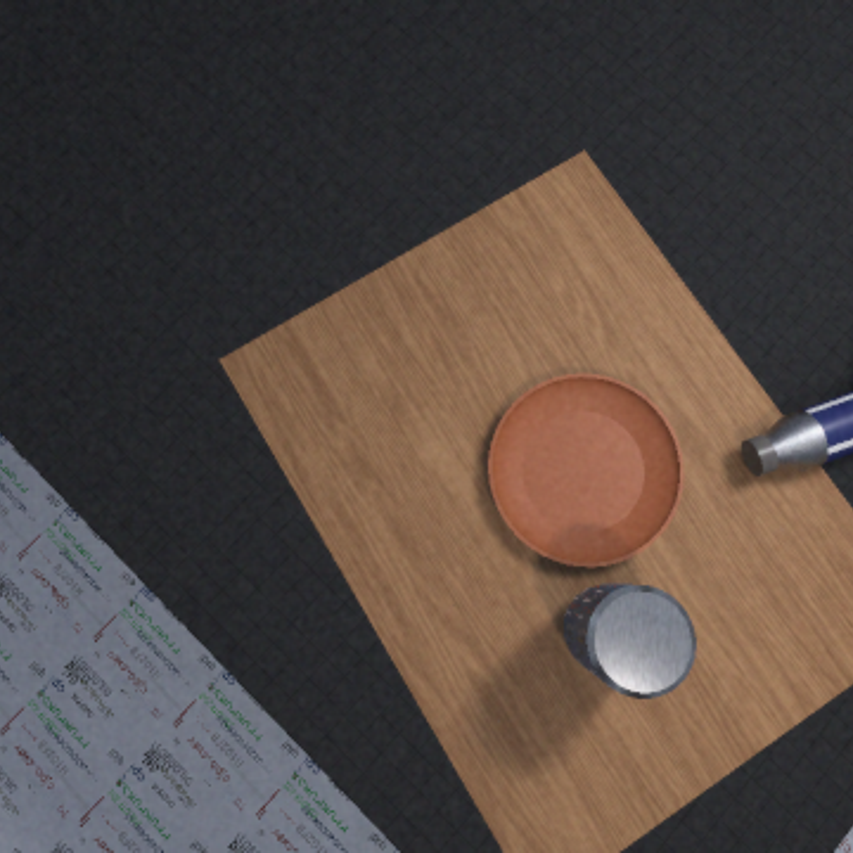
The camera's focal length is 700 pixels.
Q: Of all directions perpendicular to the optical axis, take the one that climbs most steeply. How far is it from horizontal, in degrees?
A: Around 13°
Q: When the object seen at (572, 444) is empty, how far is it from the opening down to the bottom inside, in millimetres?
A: Around 16 mm
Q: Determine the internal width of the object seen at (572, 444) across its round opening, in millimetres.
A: Around 146 mm
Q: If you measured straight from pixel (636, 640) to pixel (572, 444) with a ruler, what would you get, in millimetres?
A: Around 187 mm
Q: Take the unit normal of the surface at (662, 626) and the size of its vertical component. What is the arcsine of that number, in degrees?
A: Around 90°
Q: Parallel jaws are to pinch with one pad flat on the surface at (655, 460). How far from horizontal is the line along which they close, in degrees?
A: Around 66°
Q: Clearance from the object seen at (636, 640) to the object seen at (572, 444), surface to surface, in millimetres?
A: Around 14 mm
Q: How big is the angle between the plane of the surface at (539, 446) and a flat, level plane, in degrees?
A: Around 2°
